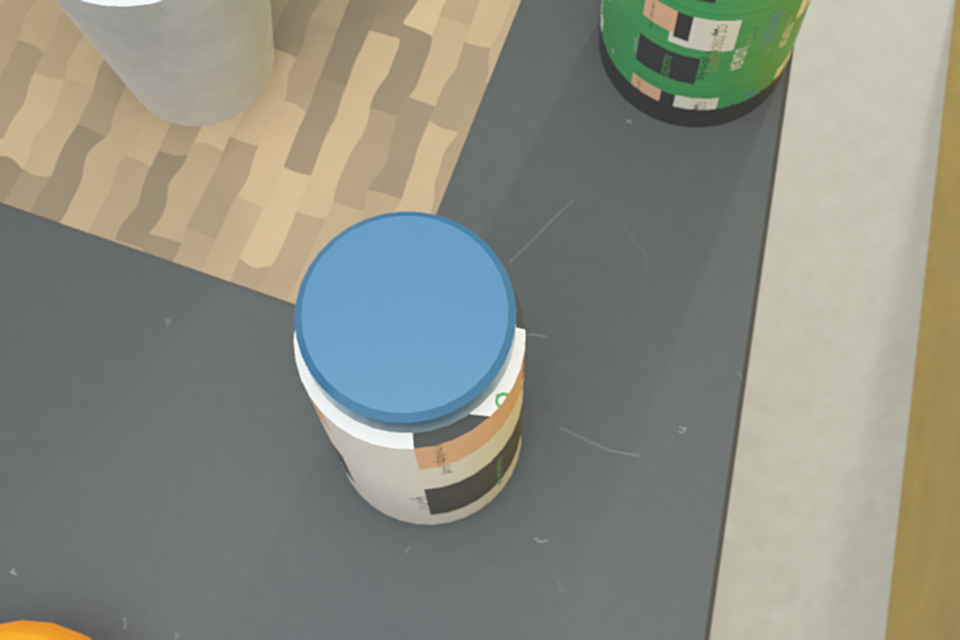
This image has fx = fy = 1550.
The additional distance from the camera to the spot at pixel (170,96), beyond the jar at pixel (414,363), is 13.8 cm.
The spot at pixel (345,225) sits 54.0 cm from the camera.
Relative to the camera, the spot at pixel (430,270) sits at a depth of 39.1 cm.
The actual distance between the spot at pixel (27,224) and the jar at pixel (414,363) is close to 21.8 cm.
Of the spot at pixel (364,423) and the spot at pixel (613,27), the camera is farther from the spot at pixel (613,27).
The depth at the spot at pixel (98,31) is 47.3 cm.
